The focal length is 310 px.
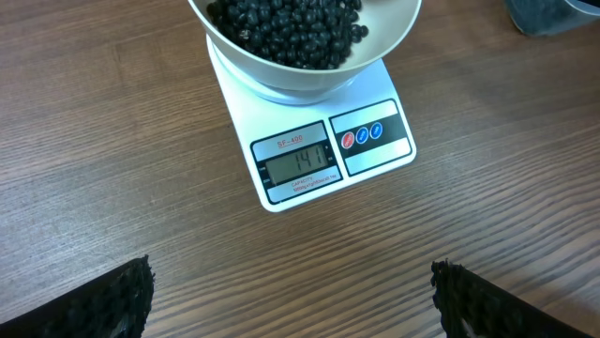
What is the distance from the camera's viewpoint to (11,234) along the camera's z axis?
0.234 m

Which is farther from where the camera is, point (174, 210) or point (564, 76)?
point (564, 76)

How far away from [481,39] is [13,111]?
46.2 cm

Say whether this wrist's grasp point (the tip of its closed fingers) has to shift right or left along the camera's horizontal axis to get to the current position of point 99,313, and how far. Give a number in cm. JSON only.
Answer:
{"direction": "left", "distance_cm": 4.7}

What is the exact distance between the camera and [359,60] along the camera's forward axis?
257mm

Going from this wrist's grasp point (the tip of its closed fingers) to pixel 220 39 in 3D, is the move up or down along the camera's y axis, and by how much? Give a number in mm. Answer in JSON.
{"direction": "up", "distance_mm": 112}

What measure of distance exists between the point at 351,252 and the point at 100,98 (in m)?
0.259

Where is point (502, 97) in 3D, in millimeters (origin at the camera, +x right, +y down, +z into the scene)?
(220, -79, 331)

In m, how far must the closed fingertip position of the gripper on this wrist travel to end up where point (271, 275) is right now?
0.174

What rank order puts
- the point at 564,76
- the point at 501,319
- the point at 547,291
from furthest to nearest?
the point at 564,76, the point at 547,291, the point at 501,319

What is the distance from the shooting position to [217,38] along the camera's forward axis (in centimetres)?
18.5

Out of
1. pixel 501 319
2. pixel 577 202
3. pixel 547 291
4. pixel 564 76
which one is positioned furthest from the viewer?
pixel 564 76

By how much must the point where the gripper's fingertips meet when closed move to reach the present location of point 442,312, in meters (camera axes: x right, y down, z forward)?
(0.047, 0.013, 0.003)

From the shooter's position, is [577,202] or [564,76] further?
[564,76]

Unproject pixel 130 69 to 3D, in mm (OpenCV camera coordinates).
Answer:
(-154, -90, 272)

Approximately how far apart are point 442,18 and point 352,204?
0.236 meters

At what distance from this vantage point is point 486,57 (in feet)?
1.107

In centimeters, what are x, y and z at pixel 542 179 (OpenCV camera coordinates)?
(25.5, 1.1, 31.9)

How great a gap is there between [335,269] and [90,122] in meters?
0.246

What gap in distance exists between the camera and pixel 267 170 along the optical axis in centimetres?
25.5

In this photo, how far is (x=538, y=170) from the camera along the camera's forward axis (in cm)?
32.0

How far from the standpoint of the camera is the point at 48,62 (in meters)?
0.262

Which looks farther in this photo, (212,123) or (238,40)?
(212,123)

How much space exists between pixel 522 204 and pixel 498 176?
0.124 feet

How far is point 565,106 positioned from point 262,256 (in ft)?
1.224

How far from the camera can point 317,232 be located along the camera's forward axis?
0.271 metres

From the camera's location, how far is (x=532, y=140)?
326mm
